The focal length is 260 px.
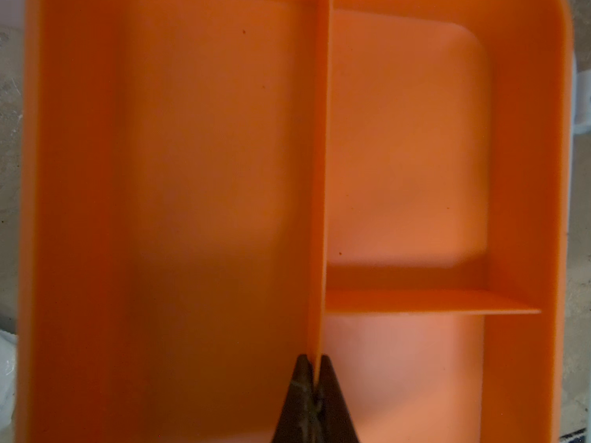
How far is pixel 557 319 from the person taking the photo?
0.089 meters

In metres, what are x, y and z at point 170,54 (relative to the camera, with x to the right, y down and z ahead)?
(-0.043, -0.055, 0.096)

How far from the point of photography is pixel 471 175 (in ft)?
0.339

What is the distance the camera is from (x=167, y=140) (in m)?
0.098

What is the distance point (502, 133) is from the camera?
0.099m

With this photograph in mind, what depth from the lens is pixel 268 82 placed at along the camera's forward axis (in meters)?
0.098

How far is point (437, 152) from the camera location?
0.103 metres

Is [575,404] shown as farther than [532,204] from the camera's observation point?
Yes

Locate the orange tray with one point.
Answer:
(202, 192)

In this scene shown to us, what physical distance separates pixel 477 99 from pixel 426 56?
0.086 feet

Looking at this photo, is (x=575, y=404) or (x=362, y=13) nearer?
(x=362, y=13)

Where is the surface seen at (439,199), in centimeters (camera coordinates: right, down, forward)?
(5.8, -0.8, 10.3)

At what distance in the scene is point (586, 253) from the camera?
0.705 feet

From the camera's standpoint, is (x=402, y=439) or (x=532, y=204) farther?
(x=402, y=439)

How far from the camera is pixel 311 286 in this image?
10.4 cm

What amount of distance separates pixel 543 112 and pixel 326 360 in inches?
4.29

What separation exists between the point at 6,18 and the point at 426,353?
1.258 ft

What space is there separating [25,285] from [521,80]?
0.172 meters
